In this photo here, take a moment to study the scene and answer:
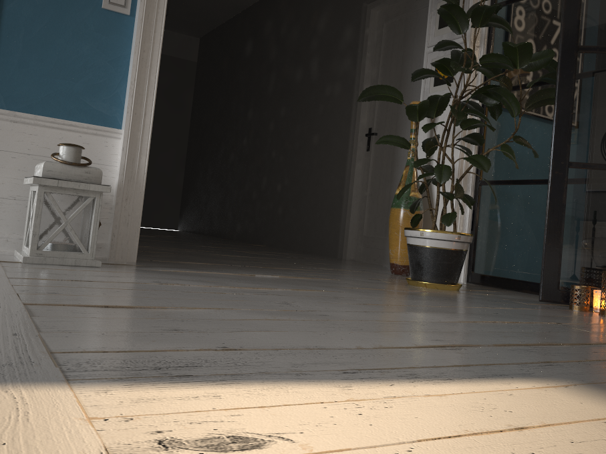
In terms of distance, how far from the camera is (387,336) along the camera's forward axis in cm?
142

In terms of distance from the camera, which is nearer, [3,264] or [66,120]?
[3,264]

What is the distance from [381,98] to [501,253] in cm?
119

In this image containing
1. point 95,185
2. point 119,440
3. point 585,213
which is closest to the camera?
point 119,440

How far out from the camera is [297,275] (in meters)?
2.91

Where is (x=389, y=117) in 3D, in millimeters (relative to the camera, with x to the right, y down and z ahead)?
(730, -932, 4966)

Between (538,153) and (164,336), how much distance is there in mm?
2825

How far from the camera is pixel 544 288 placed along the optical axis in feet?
9.06

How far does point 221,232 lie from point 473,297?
511 cm

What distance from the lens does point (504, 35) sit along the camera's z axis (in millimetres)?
3662

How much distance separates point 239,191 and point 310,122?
5.53ft

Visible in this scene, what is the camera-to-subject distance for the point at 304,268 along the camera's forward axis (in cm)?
346

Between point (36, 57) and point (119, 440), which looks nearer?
point (119, 440)

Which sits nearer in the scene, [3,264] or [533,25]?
[3,264]

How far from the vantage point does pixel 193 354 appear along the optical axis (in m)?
1.04

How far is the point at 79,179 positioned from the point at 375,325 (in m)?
1.36

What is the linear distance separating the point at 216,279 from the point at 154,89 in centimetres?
99

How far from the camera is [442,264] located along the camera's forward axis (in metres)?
2.99

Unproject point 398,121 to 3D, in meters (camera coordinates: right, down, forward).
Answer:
(0.79, -0.88, 4.85)

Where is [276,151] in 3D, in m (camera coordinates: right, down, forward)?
(-0.29, -0.83, 6.43)

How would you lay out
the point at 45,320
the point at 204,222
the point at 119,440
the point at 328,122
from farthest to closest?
the point at 204,222 → the point at 328,122 → the point at 45,320 → the point at 119,440

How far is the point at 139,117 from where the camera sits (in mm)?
2688

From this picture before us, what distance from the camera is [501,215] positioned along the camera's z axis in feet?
11.7
